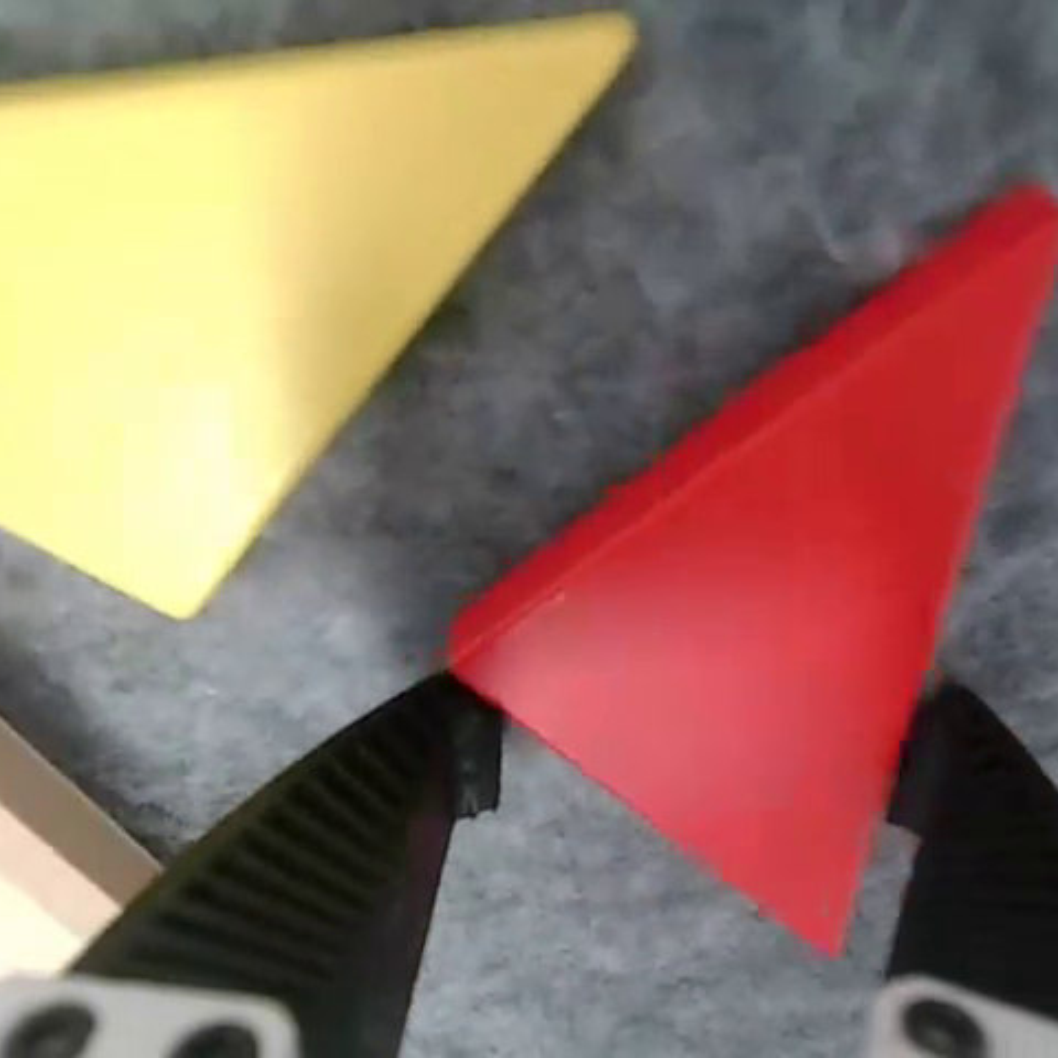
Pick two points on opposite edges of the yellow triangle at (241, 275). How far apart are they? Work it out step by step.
Physical size ≈ 3.8 cm
Edge pixels: (214, 62), (271, 508)
Size in pixels = sqrt((271 - 214)^2 + (508 - 62)^2) = 450 px
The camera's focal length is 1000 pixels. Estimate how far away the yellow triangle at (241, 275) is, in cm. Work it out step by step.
Distance from the camera = focal length * physical size / size in pixels = 1000 * 3.8 / 450 = 8.4 cm
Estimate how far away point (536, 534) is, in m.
0.105
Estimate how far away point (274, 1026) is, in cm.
7.1
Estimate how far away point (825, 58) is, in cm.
7.8
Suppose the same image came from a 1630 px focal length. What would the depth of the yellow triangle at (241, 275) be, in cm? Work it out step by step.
Distance from the camera = focal length * physical size / size in pixels = 1630 * 3.8 / 450 = 13.8 cm
